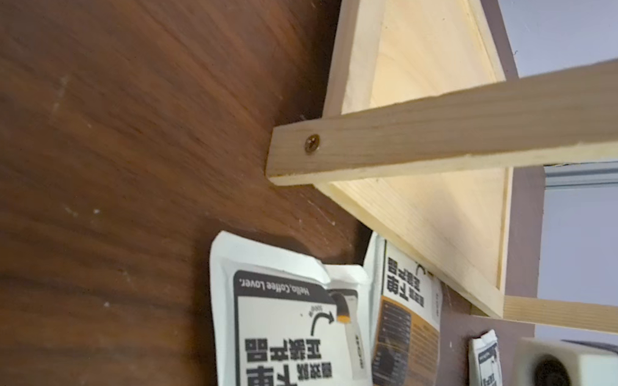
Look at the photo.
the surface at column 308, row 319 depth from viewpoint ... 15.2 centimetres
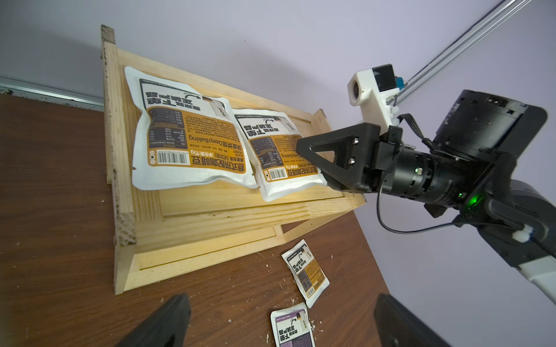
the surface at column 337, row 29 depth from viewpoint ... 39.7 centimetres
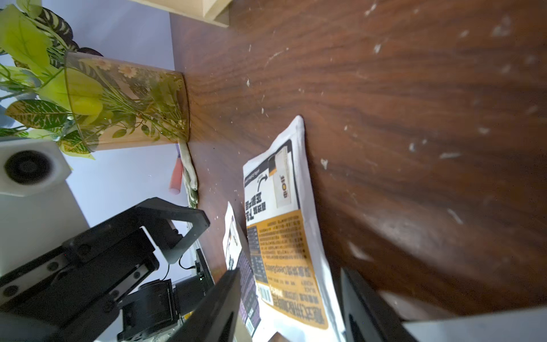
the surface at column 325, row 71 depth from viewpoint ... 9.3 centimetres
